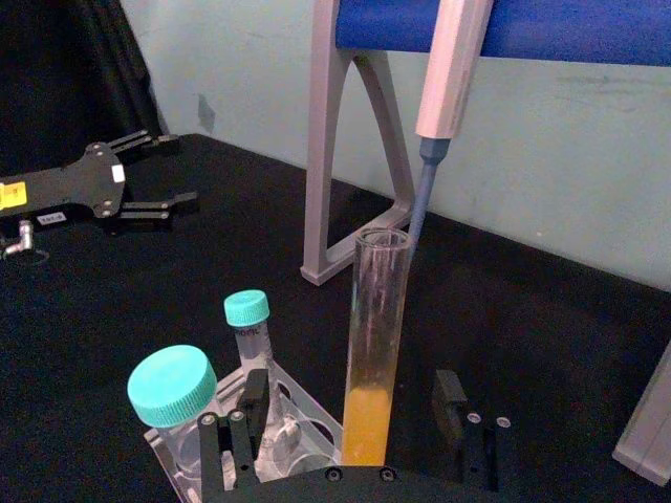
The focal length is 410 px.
Compute the depth of the spot at pixel (449, 411) in camera coordinates. (in mm) Answer in JSON.
Answer: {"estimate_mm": 142}
How much extra depth does the spot at pixel (606, 292) have over the test tube at pixel (375, 314)? (in mm) Answer in JSON.
Answer: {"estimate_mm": 208}
Report the depth value at the spot at pixel (504, 368). (in mm) Answer in JSON.
Answer: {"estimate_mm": 300}
Quick one: how much further out is the spot at pixel (163, 52) than the spot at pixel (636, 115)? (in mm) Answer in JSON.
Answer: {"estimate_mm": 474}
camera to the spot at pixel (201, 381) distance pls
(in mm) Answer in JSON.
Answer: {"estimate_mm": 170}
Quick one: depth of the spot at pixel (540, 62)? (in mm) Answer in JSON.
Answer: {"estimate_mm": 331}
Estimate the distance that separates the spot at pixel (201, 381) and the test tube at pixel (375, 314). (in mm) Answer in JSON.
Answer: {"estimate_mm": 82}
